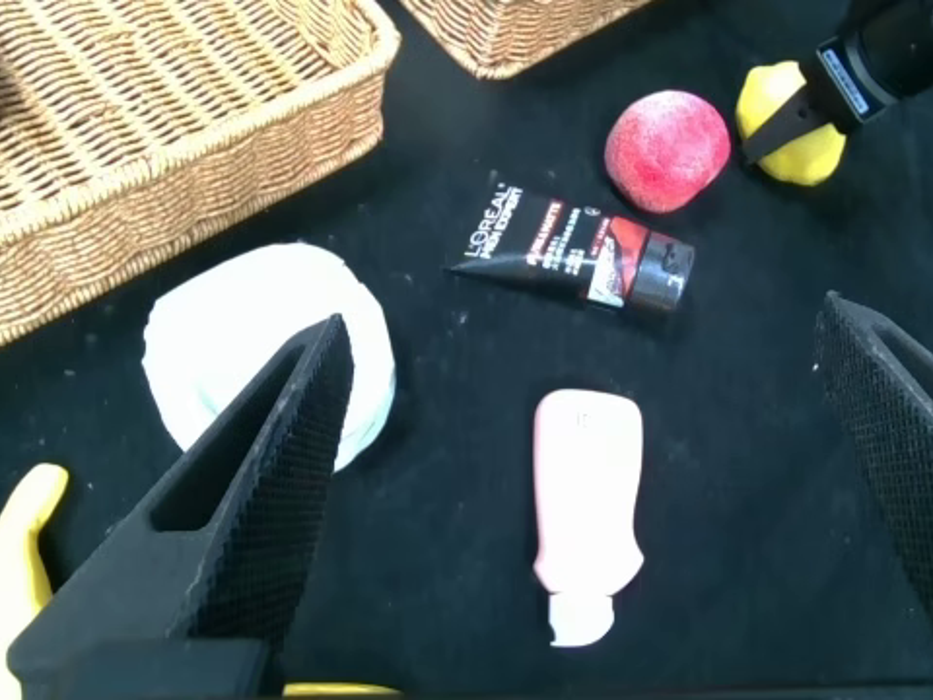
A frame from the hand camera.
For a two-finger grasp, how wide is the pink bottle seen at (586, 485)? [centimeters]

4.6 centimeters

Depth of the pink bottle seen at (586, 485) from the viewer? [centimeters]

29.1 centimeters

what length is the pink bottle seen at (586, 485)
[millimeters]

113 millimeters

